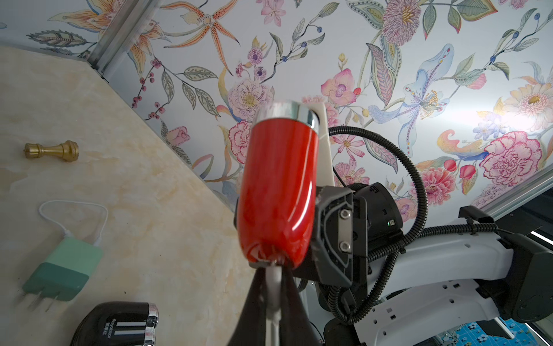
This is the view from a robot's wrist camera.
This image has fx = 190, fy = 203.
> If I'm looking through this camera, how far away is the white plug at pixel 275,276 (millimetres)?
75
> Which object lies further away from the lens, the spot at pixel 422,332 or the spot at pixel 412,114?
spot at pixel 412,114
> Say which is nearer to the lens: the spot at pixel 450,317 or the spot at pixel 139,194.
spot at pixel 450,317
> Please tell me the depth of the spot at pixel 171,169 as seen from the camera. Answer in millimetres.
460
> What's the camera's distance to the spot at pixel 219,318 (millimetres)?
323
